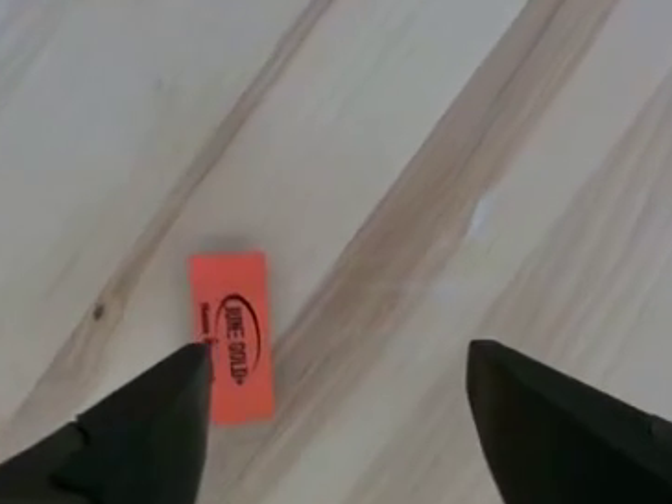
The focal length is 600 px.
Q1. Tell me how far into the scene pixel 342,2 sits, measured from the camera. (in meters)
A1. I'd say 0.159 meters.

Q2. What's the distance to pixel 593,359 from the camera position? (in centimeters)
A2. Somewhere near 19.6 centimeters.

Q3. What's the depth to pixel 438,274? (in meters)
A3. Roughly 0.178 meters from the viewpoint.

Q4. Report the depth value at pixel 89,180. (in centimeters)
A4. 15.1 centimeters from the camera.

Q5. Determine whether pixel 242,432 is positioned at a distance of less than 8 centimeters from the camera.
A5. No

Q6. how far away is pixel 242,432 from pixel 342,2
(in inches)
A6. ~4.8 inches

